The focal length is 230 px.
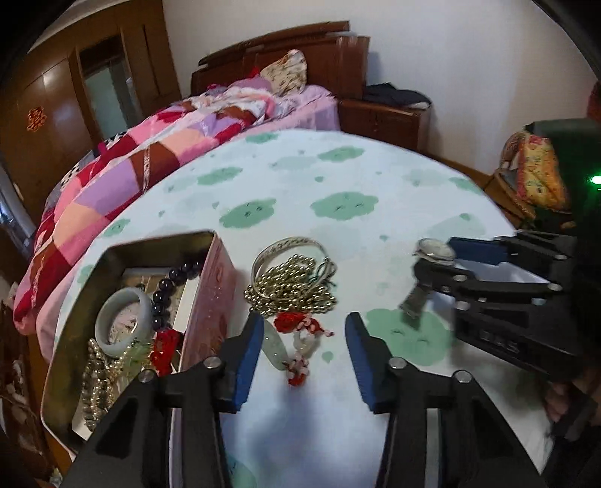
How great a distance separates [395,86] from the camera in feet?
3.86

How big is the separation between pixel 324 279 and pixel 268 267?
5.0cm

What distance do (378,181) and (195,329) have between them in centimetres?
25.1

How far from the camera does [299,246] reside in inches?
8.23

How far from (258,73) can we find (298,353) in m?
1.88

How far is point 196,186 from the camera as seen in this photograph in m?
0.31

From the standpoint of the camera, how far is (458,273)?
0.12 metres

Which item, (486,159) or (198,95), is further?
(198,95)

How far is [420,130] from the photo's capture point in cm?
104.4

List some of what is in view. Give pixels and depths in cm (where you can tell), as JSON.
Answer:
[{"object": "open pink tin", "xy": [210, 300], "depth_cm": 14.3}, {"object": "silver bangle", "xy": [286, 247]}, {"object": "jade bangle", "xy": [122, 323]}]

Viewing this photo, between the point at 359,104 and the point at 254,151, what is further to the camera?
the point at 359,104

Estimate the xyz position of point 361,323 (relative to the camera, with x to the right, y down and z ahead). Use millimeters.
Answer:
(28, 31, 106)

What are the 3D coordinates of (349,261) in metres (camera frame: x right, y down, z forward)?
(0.039, 0.002, 0.193)

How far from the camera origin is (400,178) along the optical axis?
0.857 feet

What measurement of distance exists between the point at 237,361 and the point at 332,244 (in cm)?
14.8

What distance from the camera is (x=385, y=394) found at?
0.06 m

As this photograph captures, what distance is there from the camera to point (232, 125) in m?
0.90

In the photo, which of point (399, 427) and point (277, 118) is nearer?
point (399, 427)
